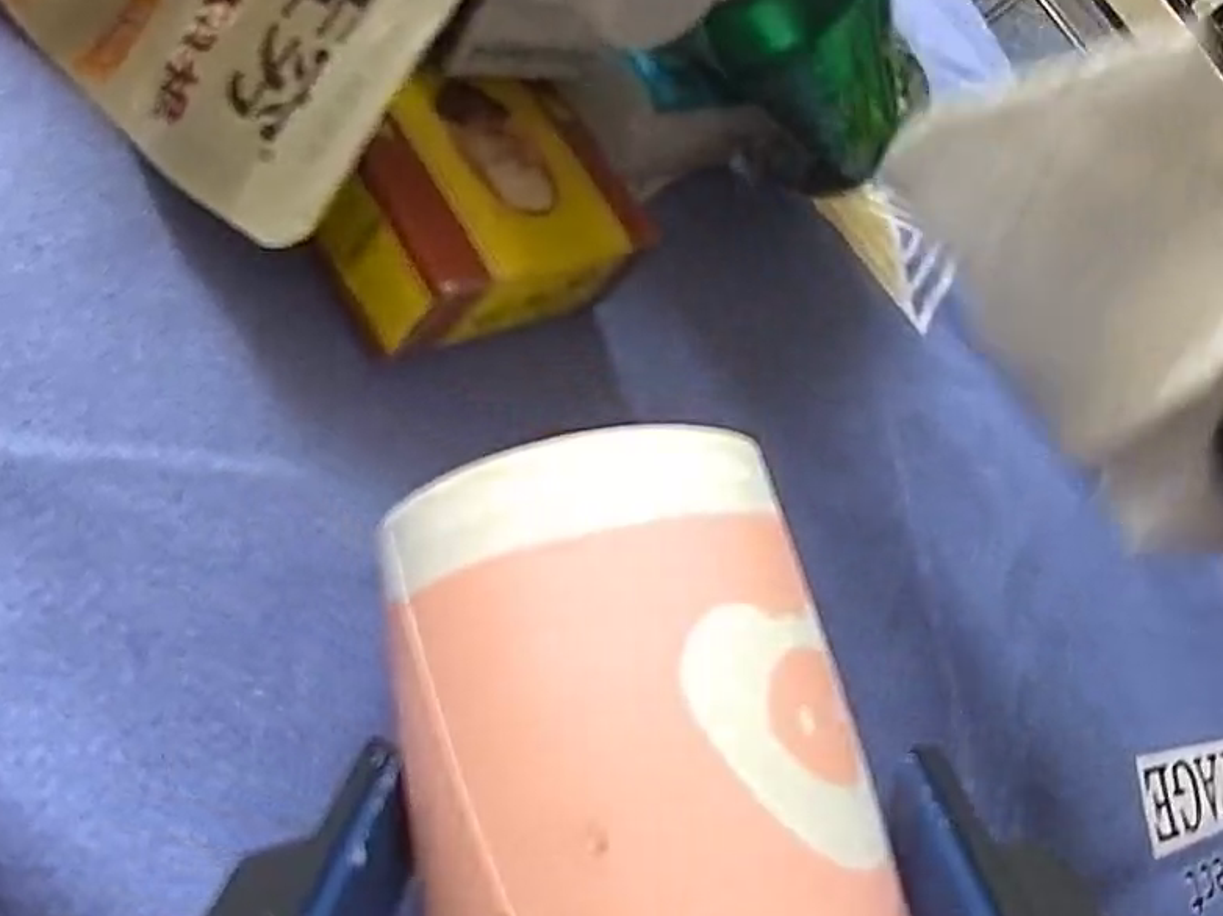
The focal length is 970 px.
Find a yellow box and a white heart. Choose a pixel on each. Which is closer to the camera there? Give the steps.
Yellow box: at (480, 227), depth: about 15.0 cm
White heart: at (745, 732), depth: about 10.1 cm
Depths: 10.1 < 15.0
Closer to the camera: white heart
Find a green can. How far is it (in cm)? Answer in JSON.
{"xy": [801, 24], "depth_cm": 17.8}
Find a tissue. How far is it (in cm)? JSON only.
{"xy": [1106, 305], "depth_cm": 17.8}
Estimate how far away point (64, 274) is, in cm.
12.7
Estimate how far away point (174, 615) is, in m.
0.124
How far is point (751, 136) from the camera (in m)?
0.216
